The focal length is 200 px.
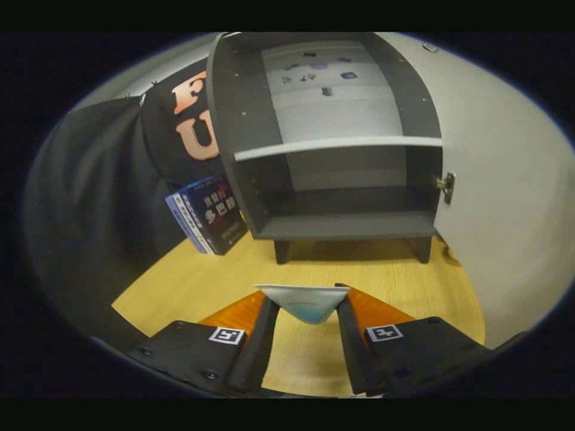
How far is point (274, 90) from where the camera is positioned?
1.804 feet

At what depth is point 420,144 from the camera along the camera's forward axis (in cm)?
28.3

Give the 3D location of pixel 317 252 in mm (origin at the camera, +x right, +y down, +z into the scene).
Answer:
(81, 118, 527)

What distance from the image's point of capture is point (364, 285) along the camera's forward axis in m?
0.378

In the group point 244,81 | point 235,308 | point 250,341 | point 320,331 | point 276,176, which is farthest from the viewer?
point 276,176

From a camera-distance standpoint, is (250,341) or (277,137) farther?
(277,137)

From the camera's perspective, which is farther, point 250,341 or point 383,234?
point 383,234

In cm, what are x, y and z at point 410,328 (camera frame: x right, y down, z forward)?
(5.4, 5.9, 6.1)

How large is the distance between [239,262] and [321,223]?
284 mm

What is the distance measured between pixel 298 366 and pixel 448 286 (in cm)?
36.1

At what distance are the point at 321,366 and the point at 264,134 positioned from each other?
0.641 metres

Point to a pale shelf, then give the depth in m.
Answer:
[337, 143], 0.348 m

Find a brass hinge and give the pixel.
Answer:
[447, 185]

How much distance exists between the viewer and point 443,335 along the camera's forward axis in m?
0.047

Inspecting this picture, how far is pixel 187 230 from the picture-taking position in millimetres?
601

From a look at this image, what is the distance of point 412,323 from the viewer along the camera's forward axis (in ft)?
0.212

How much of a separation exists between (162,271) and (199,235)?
0.707ft

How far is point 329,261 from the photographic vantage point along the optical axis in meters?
0.481

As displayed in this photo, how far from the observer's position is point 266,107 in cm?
53.4
